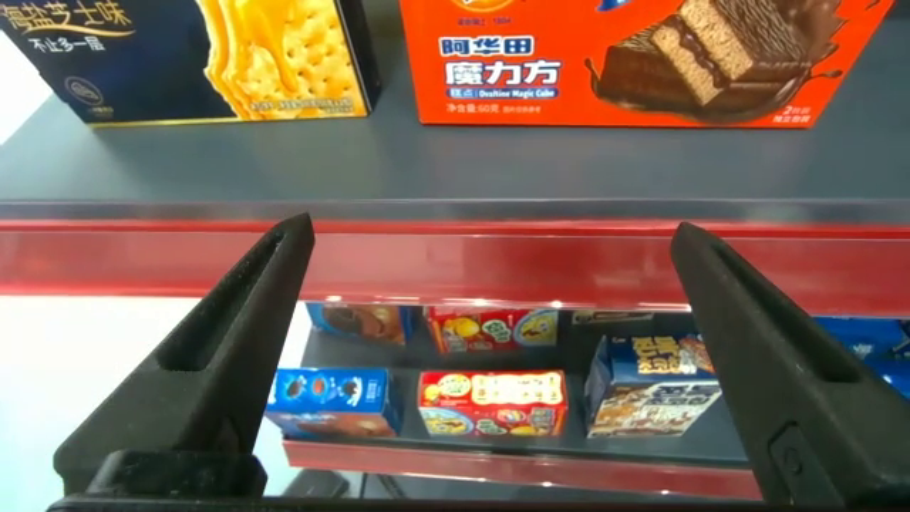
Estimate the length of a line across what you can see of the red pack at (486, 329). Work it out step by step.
Real size ~ 14.7 cm
Opposite edges: (431, 329), (556, 329)
Size in pixels = 556 - 431 = 125 px
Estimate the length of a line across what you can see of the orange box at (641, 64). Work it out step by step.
Real size ~ 18.3 cm
Opposite edges: (411, 64), (852, 64)
Size in pixels = 852 - 411 = 441 px
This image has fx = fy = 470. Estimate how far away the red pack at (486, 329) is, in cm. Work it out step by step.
Depth = focal length * real size / size in pixels = 470 * 14.7 / 125 = 55.3 cm
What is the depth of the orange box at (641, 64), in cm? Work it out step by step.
Depth = focal length * real size / size in pixels = 470 * 18.3 / 441 = 19.5 cm
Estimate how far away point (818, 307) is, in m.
0.195
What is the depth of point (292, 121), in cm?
23.6
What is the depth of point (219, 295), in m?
0.095
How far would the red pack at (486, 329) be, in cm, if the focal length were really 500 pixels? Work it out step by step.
Depth = focal length * real size / size in pixels = 500 * 14.7 / 125 = 58.8 cm
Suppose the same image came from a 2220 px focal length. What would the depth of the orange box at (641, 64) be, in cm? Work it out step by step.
Depth = focal length * real size / size in pixels = 2220 * 18.3 / 441 = 92.1 cm
